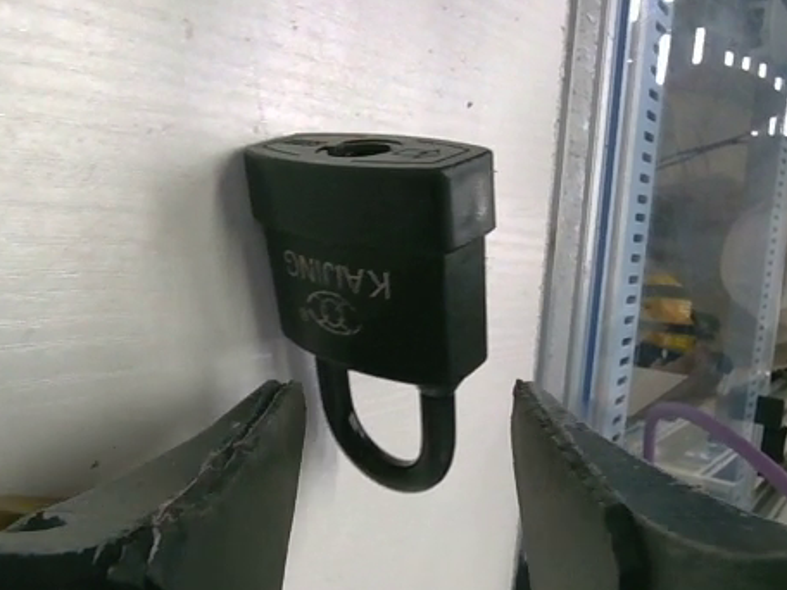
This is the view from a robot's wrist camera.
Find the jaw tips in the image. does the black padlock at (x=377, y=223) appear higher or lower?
The black padlock at (x=377, y=223) is higher in the image.
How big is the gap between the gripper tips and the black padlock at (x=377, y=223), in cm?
Around 4.1 cm to the black padlock at (x=377, y=223).
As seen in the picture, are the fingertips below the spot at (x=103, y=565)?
No.
